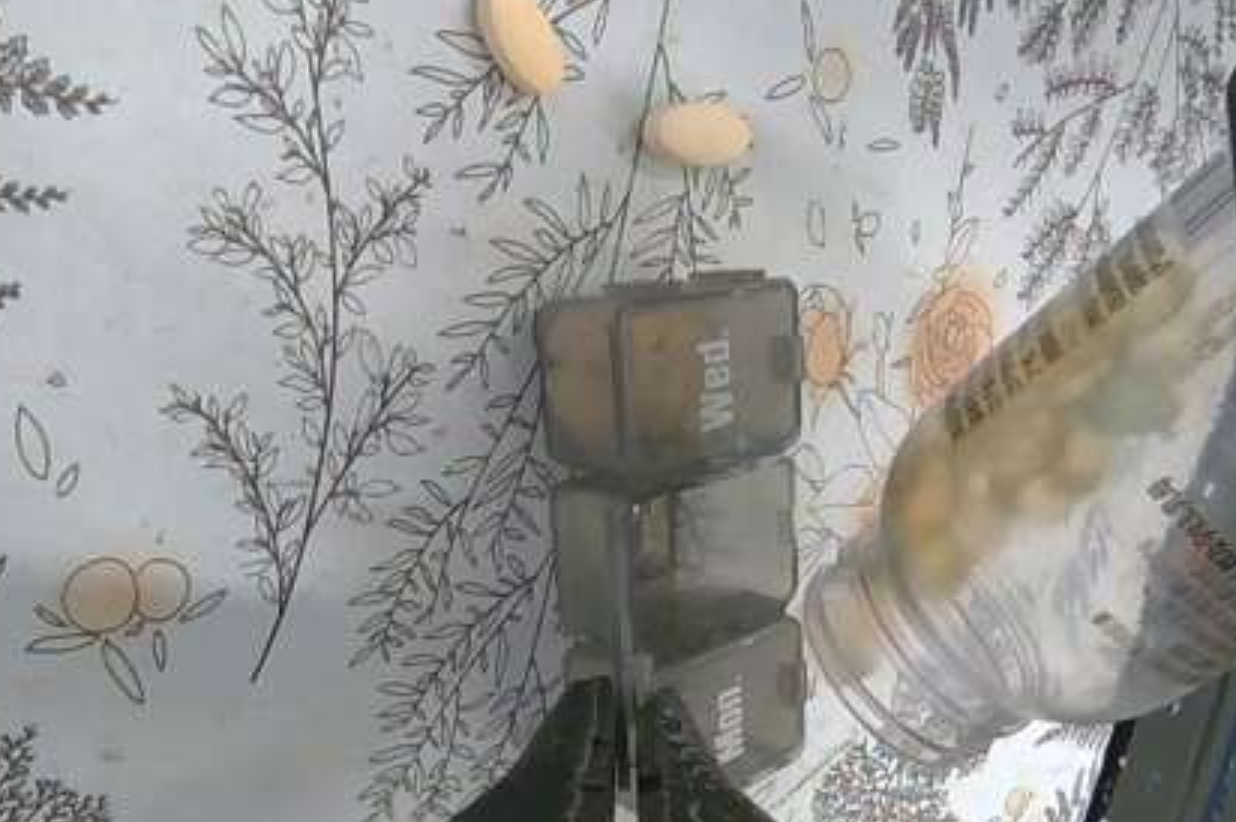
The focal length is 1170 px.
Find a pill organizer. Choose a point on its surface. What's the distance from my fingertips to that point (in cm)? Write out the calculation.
Where the fingertips would meet: at (622, 715), depth ≈ 14.9 cm
Pill organizer: at (670, 373), depth ≈ 17.0 cm
Ahead = object depth − fingertip depth = 17.0 − 14.9 = 2.1 cm
Right of the fingertips ≈ 0.7 cm
Down from the fingertips ≈ -4.7 cm
Total distance = √(ahead² + right² + down²) = √(2.1² + 0.7² + (-4.7)²) = 5.2 cm
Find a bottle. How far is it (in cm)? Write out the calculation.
Location: (1063, 565)
Opposite edges: (978, 366), (1234, 660)
Span in the image = √((1234 − 978)² + (660 − 366)²) = 390 px
True span ≈ 4.7 cm
Distance from the camera = focal length × true span ÷ span in the image = 1170 × 4.7 ÷ 390 = 14.1 cm
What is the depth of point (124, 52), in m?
0.142
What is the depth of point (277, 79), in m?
0.153
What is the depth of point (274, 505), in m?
0.167
